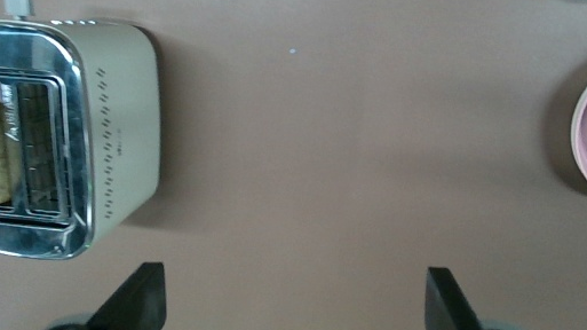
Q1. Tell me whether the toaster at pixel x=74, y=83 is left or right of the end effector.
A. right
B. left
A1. B.

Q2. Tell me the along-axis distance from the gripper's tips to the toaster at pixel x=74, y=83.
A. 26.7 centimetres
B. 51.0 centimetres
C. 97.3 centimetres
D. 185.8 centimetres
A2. A.

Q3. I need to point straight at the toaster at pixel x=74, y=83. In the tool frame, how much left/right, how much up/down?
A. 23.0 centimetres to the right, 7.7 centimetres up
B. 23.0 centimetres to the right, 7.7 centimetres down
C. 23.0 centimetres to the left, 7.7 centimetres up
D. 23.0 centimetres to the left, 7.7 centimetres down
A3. C.

